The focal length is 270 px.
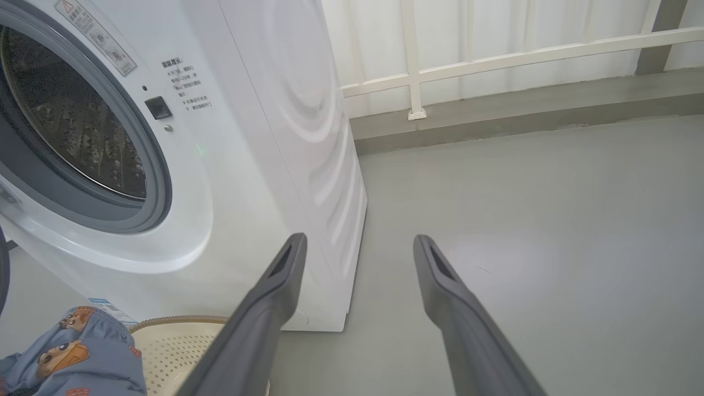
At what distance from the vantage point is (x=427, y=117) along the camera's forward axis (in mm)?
1014

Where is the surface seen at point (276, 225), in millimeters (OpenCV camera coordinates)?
(-90, 34, 329)

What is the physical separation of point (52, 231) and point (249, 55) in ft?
1.60

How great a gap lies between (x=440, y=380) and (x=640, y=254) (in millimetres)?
427

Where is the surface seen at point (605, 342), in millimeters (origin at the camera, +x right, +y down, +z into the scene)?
(373, 212, 372)

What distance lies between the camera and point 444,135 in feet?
3.03

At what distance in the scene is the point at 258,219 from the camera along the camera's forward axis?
1.075ft

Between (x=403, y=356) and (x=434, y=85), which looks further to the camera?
(x=434, y=85)

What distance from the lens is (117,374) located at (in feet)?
0.86

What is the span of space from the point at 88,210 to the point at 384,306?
0.53 metres

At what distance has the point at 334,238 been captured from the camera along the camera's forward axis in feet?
1.55

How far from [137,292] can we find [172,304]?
69mm

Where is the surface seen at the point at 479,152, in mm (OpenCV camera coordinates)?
(411, -142, 849)

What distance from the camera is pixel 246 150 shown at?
0.884 ft

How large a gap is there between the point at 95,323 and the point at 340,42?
0.95 metres

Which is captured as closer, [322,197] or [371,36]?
[322,197]

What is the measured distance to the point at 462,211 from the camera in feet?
2.17

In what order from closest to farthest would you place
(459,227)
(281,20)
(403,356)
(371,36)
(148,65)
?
(148,65), (281,20), (403,356), (459,227), (371,36)

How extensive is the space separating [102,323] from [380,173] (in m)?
0.74

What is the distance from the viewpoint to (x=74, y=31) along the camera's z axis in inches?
9.31

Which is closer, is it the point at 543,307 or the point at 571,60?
the point at 543,307

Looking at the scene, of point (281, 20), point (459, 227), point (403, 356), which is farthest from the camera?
point (459, 227)

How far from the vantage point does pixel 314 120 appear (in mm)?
427
